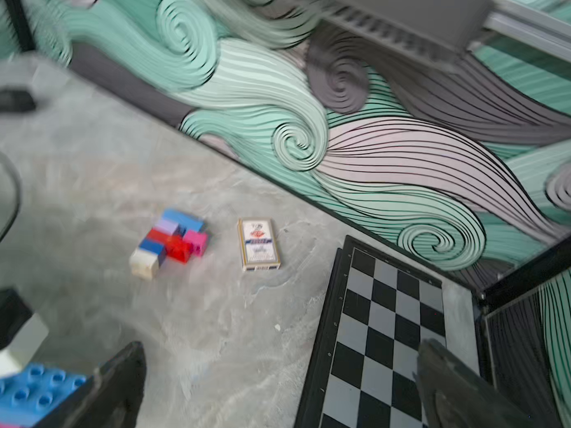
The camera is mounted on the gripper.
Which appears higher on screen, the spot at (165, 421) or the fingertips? the fingertips
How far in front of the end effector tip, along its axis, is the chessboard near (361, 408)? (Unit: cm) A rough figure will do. 13 cm
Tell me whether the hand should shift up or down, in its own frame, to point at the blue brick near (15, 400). down
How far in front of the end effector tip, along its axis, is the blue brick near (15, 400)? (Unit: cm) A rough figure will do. 6 cm
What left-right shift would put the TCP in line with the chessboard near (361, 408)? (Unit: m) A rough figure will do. 0.10 m right
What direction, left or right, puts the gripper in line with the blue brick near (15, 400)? left
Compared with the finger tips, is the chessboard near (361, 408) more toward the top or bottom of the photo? bottom
